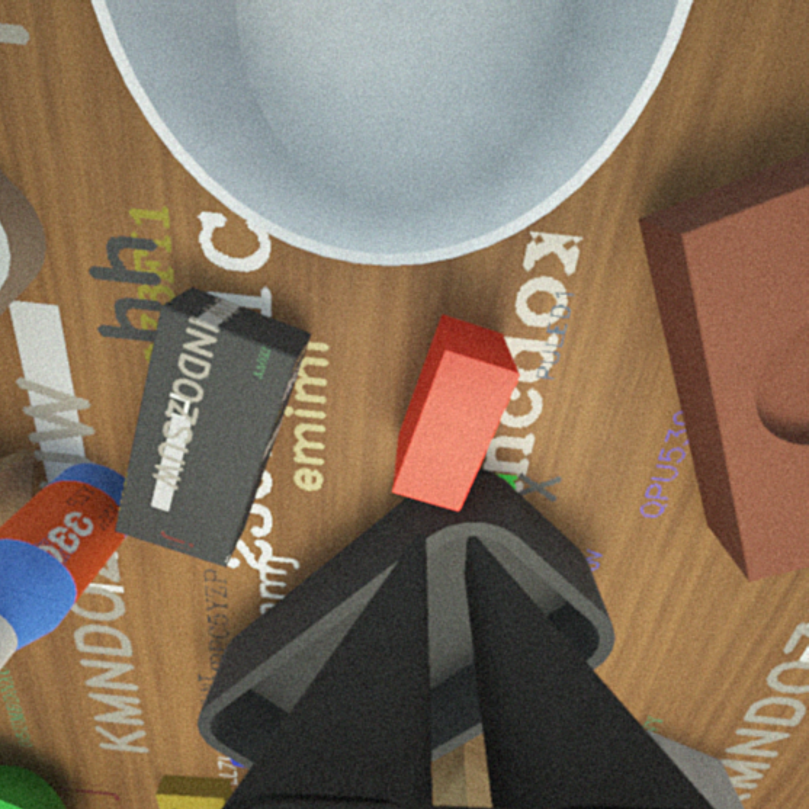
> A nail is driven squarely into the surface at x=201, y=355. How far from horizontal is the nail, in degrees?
About 90 deg.
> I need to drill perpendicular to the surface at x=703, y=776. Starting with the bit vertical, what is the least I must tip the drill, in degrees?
About 90 deg.
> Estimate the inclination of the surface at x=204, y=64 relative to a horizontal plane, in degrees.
About 87 deg.
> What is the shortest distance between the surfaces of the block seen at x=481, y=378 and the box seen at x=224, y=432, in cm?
About 5 centimetres.
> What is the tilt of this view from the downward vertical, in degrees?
About 25 deg.
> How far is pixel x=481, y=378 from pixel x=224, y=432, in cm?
About 10 centimetres.
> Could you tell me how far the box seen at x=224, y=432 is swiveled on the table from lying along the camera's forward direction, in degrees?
About 18 deg.
